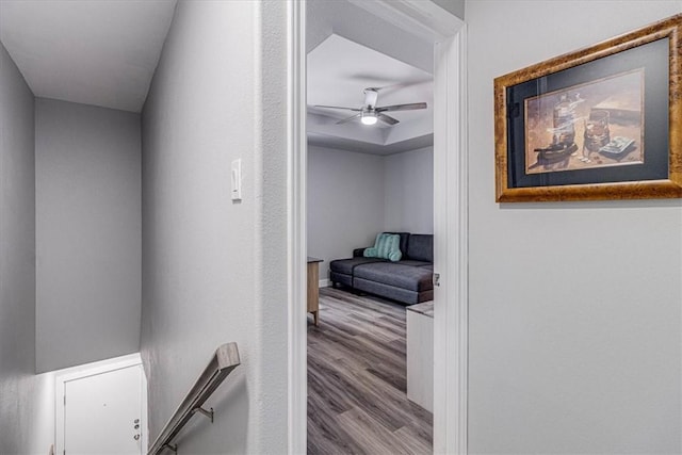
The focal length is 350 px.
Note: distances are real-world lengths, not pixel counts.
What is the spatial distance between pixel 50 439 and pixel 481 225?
4.61m

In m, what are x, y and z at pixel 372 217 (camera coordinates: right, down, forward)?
(0.58, -0.18, 6.49)

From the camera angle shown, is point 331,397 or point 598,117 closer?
point 598,117

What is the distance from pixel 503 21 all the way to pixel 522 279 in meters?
1.00

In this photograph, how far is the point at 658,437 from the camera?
1.02 metres

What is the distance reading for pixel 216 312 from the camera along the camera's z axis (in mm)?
1286

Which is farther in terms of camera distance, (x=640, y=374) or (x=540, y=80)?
(x=540, y=80)

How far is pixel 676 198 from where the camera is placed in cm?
96

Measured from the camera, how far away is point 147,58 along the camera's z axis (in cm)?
245

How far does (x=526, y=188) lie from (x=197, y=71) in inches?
54.9

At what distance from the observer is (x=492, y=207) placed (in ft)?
4.65

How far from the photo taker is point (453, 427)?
1532 mm

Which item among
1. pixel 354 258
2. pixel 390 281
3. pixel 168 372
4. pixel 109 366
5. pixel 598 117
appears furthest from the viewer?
pixel 354 258

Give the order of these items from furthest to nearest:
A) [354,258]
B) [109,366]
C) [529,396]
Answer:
[354,258], [109,366], [529,396]

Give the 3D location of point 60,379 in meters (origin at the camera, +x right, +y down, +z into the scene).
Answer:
(-2.79, 1.51, 3.48)

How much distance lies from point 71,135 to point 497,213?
3837 mm

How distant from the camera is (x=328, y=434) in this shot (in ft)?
6.74

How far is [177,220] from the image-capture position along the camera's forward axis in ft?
6.36

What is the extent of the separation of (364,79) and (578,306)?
2.99 metres

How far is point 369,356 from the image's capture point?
310 centimetres

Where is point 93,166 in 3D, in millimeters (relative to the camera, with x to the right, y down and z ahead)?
(-2451, -601, 3475)

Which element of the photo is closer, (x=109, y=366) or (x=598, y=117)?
(x=598, y=117)

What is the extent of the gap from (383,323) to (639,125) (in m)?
3.31
